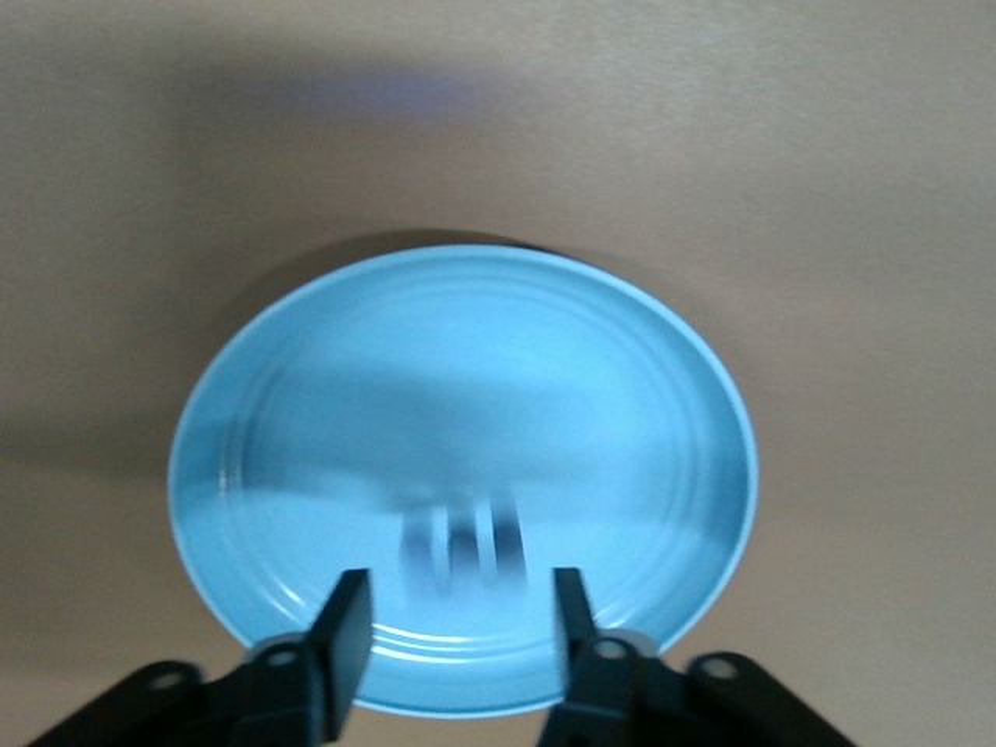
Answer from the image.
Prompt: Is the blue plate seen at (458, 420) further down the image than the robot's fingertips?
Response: No.

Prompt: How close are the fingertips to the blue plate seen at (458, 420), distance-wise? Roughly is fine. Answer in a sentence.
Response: I estimate 6 cm.

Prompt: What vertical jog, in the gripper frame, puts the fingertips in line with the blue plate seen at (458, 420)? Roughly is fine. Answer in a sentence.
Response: Go 4 cm up.

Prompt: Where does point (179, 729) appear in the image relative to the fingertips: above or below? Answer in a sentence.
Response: Point (179, 729) appears below the fingertips in the image.

